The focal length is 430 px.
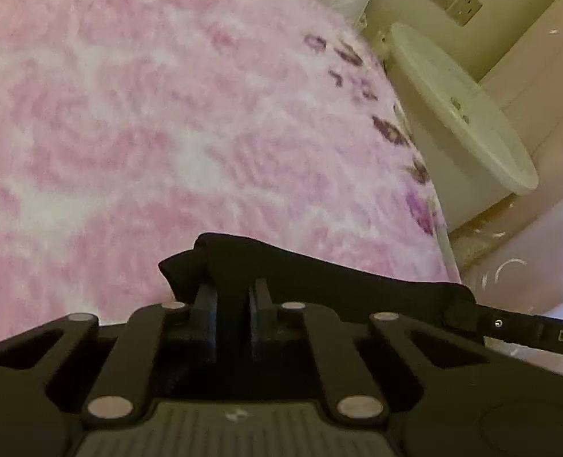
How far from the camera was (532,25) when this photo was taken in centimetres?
85.4

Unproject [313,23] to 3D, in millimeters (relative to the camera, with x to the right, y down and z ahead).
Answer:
(46, -268, 517)

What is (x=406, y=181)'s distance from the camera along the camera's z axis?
0.437 meters

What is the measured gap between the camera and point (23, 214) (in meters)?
0.203

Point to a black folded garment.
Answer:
(318,275)

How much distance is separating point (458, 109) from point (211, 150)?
552 millimetres

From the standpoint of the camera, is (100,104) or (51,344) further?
(100,104)

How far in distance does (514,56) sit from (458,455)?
3.657 feet

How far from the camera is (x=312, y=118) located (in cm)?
39.7

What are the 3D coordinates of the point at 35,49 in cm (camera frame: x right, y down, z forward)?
(-18.1, -13.0, 25.8)

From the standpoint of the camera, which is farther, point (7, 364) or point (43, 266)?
point (43, 266)

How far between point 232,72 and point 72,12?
6.08 inches

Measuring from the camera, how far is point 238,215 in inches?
11.27

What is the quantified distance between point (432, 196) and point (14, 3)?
46.0 centimetres

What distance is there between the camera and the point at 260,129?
13.66 inches

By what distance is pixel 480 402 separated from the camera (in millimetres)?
63

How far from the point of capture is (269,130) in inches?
13.87

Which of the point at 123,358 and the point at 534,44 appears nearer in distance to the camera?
the point at 123,358

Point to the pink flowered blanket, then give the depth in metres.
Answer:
[15, 115], 0.226 metres
